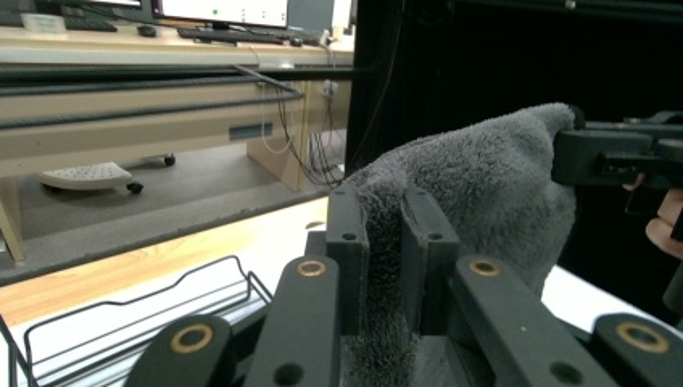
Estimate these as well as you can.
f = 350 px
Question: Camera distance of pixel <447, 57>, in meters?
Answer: 1.47 m.

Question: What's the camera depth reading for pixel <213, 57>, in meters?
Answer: 1.32 m.

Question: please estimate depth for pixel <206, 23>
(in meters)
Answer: 1.58 m.

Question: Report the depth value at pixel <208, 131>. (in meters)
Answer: 1.47 m.

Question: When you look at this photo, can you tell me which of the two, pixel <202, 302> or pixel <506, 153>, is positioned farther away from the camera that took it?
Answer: Pixel <202, 302>.

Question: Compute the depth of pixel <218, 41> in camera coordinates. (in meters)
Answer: 1.42 m.

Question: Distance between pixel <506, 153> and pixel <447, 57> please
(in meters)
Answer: 1.50 m.

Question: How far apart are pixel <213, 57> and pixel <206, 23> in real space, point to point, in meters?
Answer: 0.38 m.

